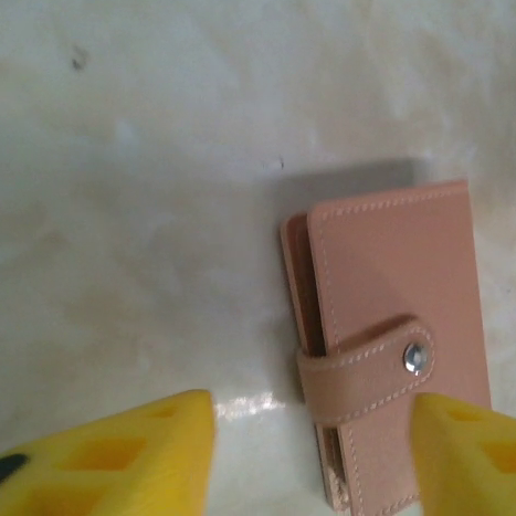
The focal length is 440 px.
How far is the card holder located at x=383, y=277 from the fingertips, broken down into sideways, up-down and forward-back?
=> Right by 2.2 centimeters, up by 0.6 centimeters and forward by 4.9 centimeters.
